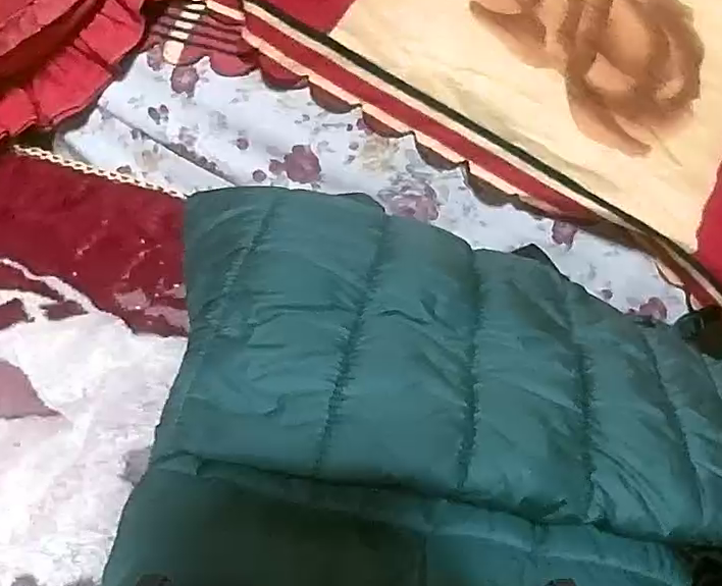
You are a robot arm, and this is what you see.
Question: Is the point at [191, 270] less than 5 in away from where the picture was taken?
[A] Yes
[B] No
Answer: B

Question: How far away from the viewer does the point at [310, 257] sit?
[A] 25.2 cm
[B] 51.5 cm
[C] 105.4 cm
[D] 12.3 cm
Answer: A

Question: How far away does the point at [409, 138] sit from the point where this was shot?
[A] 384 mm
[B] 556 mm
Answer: A

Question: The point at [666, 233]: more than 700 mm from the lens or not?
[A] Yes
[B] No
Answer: B

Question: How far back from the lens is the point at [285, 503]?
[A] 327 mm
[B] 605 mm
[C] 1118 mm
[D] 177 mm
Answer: D

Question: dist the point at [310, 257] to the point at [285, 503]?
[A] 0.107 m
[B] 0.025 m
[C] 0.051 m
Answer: A

